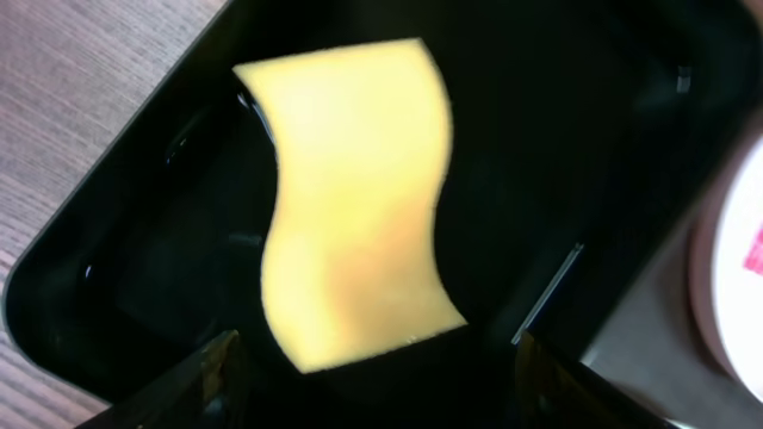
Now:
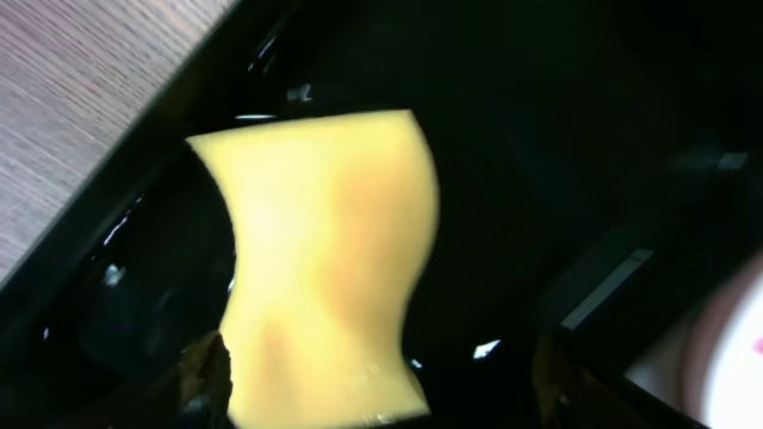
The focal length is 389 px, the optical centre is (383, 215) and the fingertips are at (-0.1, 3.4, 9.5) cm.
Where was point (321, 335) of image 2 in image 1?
[362, 251]
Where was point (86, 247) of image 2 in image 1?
[135, 187]
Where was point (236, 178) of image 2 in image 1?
[277, 101]
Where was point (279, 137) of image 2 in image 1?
[313, 64]
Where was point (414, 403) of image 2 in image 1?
[453, 317]
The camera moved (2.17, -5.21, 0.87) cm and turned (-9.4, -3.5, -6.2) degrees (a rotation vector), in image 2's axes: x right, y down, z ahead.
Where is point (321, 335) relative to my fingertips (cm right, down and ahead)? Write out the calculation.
Match in image 1: (362, 251)
Lens distortion: small
With the camera's turn undone = (362, 251) rotated by (9.4, 3.5, 6.2) degrees = (386, 186)
Parallax in y = 186 - 335 = -149 px
Pixels from centre = 186 - 215 = -29 px
Depth = (focal length * move down - pixels from centre * move ahead) / parallax = (389 * (-5.21) - (-29) * 0.87) / (-149) = (-2026.69 - (-25.23)) / (-149) = -2001.46 / (-149) = 13.4 cm
Right of the camera = (x - centre x) * depth / focal length = (321 - 383) * 13.4 / 389 = -2.1 cm
Down from the camera = (y - centre y) * depth / focal length = (335 - 215) * 13.4 / 389 = 4.1 cm
From the fingertips = (right, down, depth) - fingertips = (-2.1, 4.1, 13.4) - (-0.1, 3.4, 9.5) = (-2.0, 0.7, 3.9) cm
Between the fingers? no
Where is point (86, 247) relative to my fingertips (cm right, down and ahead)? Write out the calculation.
Match in image 1: (135, 187)
Lens distortion: small
With the camera's turn undone = (135, 187) rotated by (9.4, 3.5, 6.2) degrees = (168, 98)
Parallax in y = 98 - 247 = -149 px
Pixels from centre = 98 - 215 = -117 px
Depth = (focal length * move down - pixels from centre * move ahead) / parallax = (389 * (-5.21) - (-117) * 0.87) / (-149) = (-2026.69 - (-101.79)) / (-149) = -1924.9 / (-149) = 12.9 cm
Right of the camera: about -10.0 cm
Down from the camera: about 1.1 cm
From the fingertips = (right, down, depth) - fingertips = (-10.0, 1.1, 12.9) - (-0.1, 3.4, 9.5) = (-9.9, -2.3, 3.4) cm
Between the fingers? no
